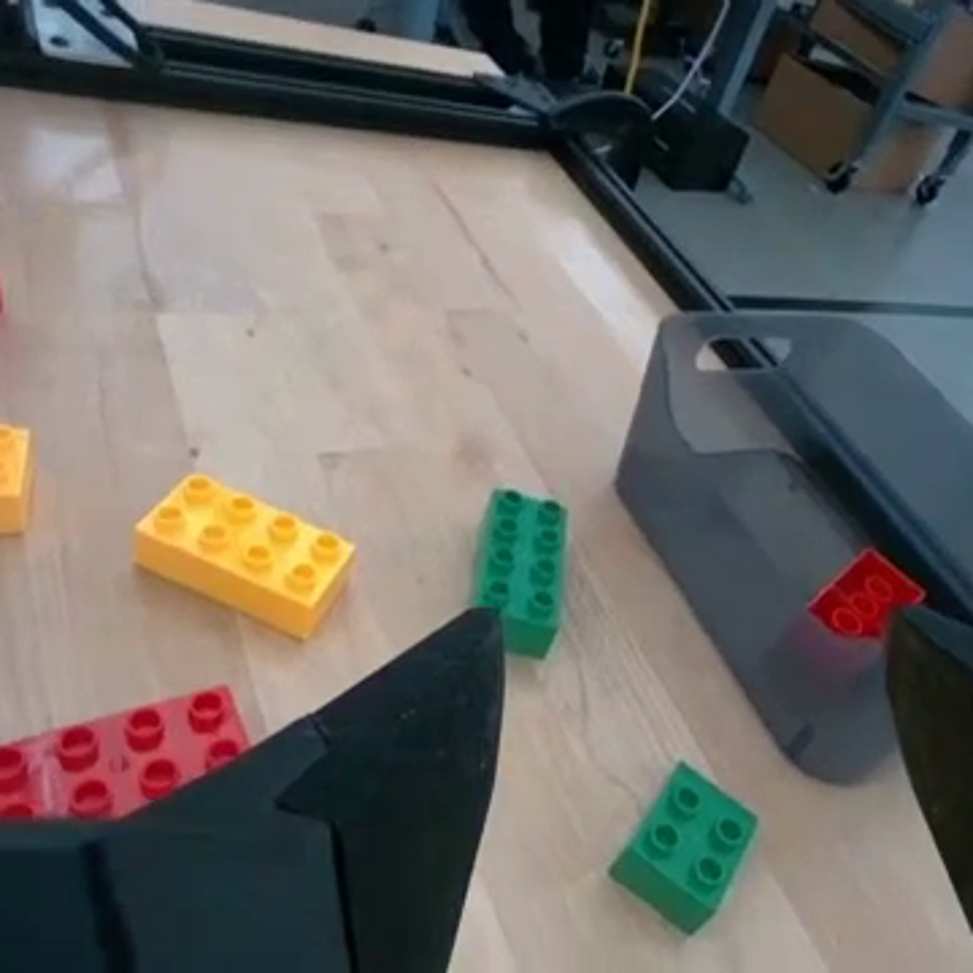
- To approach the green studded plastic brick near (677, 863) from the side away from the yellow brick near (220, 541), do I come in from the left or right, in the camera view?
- right
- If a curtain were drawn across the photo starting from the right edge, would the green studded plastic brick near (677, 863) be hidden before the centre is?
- yes
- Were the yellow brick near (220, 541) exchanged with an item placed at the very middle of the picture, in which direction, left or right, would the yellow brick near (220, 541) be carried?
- right
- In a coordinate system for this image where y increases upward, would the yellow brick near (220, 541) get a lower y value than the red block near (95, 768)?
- no
